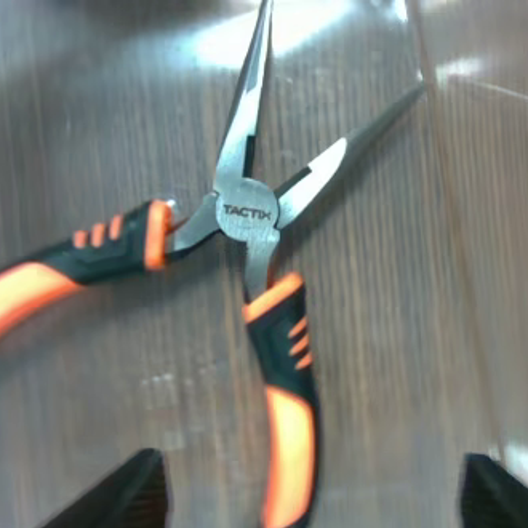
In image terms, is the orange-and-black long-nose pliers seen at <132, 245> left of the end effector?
Yep

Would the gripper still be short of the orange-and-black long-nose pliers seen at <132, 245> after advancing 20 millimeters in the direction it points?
Yep

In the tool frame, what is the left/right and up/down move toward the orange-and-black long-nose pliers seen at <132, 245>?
45 millimeters to the left and 27 millimeters up

